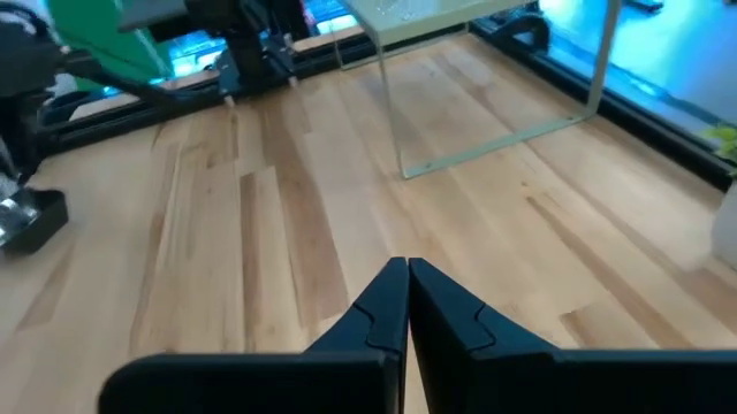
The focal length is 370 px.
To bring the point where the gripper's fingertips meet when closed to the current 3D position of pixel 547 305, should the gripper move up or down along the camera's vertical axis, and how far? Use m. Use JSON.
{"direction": "down", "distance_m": 0.052}

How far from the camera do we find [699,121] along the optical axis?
1641mm

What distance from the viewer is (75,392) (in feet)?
0.927

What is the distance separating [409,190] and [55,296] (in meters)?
0.362

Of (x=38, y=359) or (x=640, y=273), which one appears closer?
(x=640, y=273)

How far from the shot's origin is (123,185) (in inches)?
18.97

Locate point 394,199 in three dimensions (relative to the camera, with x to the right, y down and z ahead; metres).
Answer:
(0.019, -0.007, 0.374)

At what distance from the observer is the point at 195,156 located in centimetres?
50.3

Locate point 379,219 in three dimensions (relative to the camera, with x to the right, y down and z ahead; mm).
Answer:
(4, 12, 357)

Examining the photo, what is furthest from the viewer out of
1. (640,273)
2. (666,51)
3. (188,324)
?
(666,51)

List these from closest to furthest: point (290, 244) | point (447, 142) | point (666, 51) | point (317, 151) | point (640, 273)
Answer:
point (640, 273) < point (290, 244) < point (447, 142) < point (317, 151) < point (666, 51)

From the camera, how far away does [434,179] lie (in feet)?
1.256

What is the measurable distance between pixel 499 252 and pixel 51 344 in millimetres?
390

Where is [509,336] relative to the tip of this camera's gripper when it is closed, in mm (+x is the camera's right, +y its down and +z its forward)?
(12, 3, -48)

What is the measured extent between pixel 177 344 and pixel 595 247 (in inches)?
13.43

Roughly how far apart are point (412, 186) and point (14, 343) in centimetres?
38.8

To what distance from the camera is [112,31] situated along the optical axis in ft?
8.114

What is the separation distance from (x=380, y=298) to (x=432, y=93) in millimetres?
471

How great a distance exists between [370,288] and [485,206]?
0.927 feet

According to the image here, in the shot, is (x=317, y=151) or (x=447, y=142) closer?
(x=447, y=142)

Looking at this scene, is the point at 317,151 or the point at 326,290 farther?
the point at 317,151

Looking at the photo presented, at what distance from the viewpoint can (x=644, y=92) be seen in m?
1.867

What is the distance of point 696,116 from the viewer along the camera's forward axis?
1.671 metres

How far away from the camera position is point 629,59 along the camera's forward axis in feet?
6.946

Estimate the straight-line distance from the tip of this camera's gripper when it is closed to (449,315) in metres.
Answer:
0.040

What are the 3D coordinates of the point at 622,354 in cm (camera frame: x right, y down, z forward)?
(2.3, 1.4, 3.5)

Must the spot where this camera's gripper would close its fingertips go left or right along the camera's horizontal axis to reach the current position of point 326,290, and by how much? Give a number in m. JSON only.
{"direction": "left", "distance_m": 0.051}
